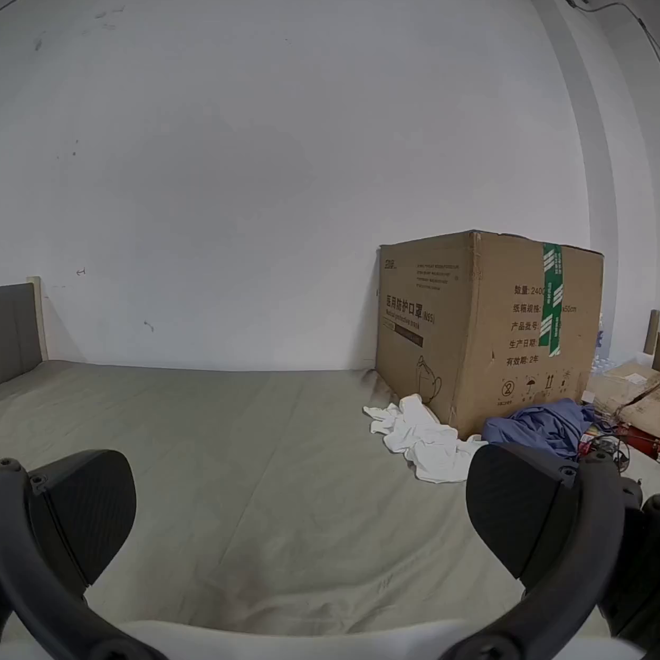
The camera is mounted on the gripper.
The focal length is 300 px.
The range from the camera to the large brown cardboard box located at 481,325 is 56.5 cm.
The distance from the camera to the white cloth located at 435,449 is 53.7 cm.
